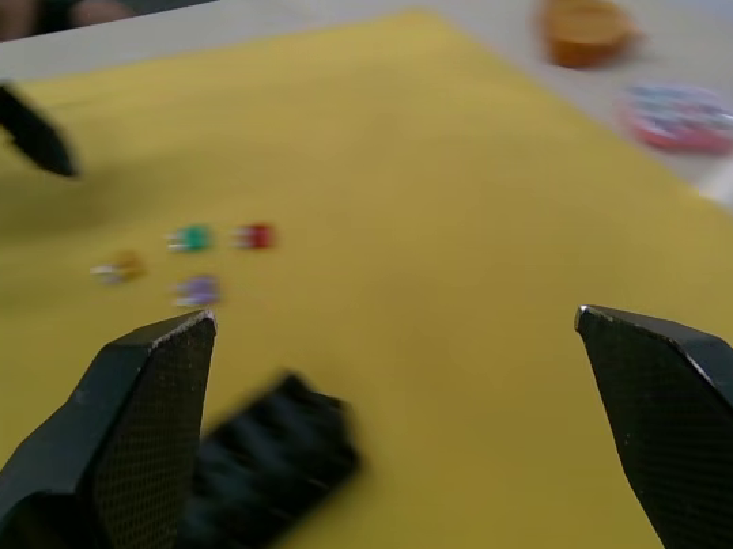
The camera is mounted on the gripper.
The camera depth at the fuse box near (261, 465) is 18.6 cm.
Depth-wise, point (559, 48) exceeds point (677, 120) by 6.7 cm.
Measured from the camera, point (641, 105) is 45.5 cm away.
From the camera's viewpoint, the farther of point (321, 503) and point (260, 219) is point (260, 219).
The camera depth at point (269, 435) is 19.3 cm.
In camera coordinates, point (668, 341) has a depth of 7.6 cm.
